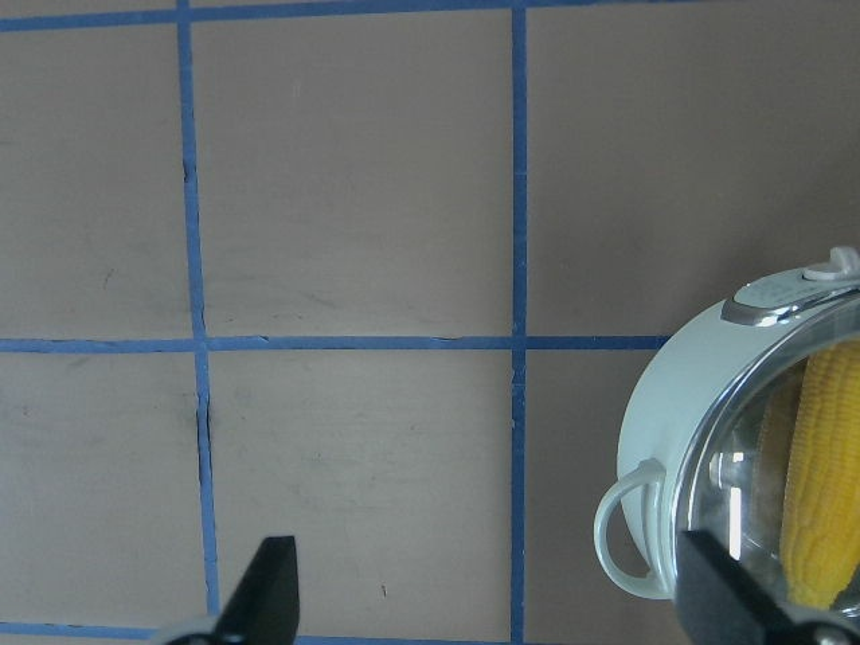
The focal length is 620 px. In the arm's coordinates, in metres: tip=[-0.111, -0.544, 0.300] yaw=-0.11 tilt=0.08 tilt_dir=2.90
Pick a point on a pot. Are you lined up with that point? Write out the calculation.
Pot: pixel (671, 402)
Where the gripper would land: (484, 364)
Offset right in the picture: about 0.106 m
Offset up in the picture: about -0.005 m
Picture right, in the arm's axes = (cos(yaw), sin(yaw)) = (cos(-0.11), sin(-0.11)) = (0.994, -0.110)
Picture up, in the arm's axes = (-sin(yaw), cos(yaw)) = (0.110, 0.994)
Move = offset right * picture right + offset up * picture up = 0.106 * (0.994, -0.110) + (-0.005) * (0.110, 0.994) = (0.105, -0.017) m
Goal = tip + move = (-0.111, -0.544) + (0.105, -0.017) = (-0.006, -0.561) m
Length of the move = sqrt(0.105^2 + (-0.017)^2) = 0.106 m
Lined up (within 0.02 m)? 0.106 >= 0.02, so no
